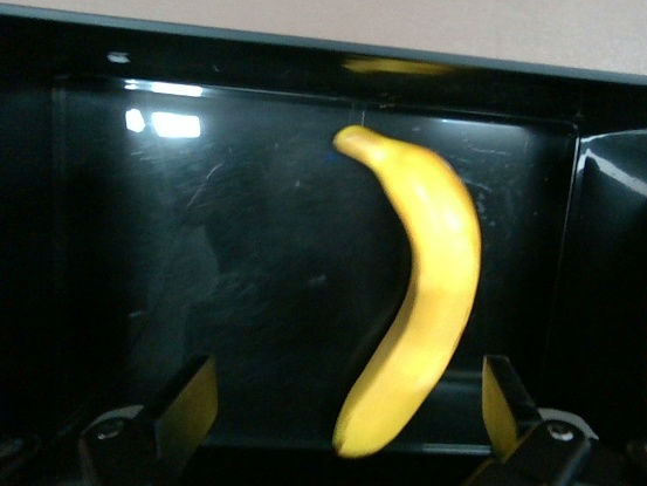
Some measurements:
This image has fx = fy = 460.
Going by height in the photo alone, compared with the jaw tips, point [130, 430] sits lower.
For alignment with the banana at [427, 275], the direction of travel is right.
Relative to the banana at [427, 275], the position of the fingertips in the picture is lower.
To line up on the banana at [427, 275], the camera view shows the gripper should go up.
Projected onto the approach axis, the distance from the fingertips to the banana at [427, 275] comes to 7.5 cm.
